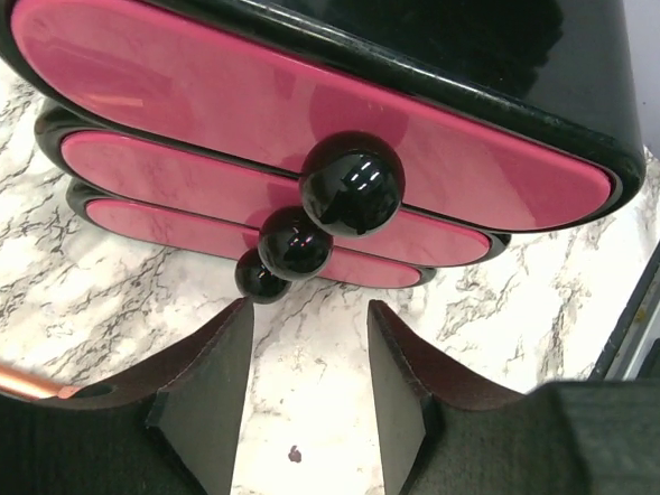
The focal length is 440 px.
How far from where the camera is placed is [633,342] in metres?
0.369

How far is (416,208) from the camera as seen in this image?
170mm

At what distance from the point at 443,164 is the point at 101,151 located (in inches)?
4.55

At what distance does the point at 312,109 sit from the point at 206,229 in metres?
0.115

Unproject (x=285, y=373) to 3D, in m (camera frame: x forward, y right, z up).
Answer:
(0.257, -0.026, -0.074)

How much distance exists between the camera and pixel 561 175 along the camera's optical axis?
134 mm

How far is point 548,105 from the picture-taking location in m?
0.118

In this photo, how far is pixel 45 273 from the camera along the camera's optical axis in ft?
0.744

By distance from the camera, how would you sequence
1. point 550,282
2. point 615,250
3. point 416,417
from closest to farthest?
point 416,417, point 550,282, point 615,250

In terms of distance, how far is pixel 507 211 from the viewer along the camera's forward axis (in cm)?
16.0

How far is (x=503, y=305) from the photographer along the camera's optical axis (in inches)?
12.92

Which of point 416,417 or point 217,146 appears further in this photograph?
point 217,146

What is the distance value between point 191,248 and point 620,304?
356 mm

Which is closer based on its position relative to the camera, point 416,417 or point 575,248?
point 416,417

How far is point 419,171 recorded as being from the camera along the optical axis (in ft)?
0.460

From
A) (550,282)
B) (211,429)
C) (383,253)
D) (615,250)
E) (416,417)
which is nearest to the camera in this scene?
(416,417)

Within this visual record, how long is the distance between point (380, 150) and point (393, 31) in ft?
0.098

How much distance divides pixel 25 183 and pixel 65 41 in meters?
0.168

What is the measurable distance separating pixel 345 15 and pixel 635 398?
96 millimetres

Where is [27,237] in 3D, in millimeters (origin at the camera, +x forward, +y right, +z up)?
(229, -159, 5)

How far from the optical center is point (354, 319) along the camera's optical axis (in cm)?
28.2

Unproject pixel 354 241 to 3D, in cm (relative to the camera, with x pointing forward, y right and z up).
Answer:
(20.5, 1.1, 0.3)

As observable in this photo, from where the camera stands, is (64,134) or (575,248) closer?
(64,134)
